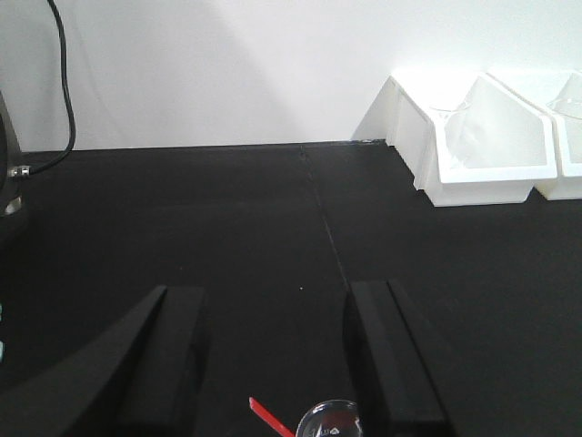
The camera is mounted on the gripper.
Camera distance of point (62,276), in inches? 19.4
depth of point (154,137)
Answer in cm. 73.0
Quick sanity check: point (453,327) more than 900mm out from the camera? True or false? False
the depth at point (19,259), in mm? 512
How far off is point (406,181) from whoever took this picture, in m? 0.662
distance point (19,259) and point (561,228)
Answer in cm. 65.4
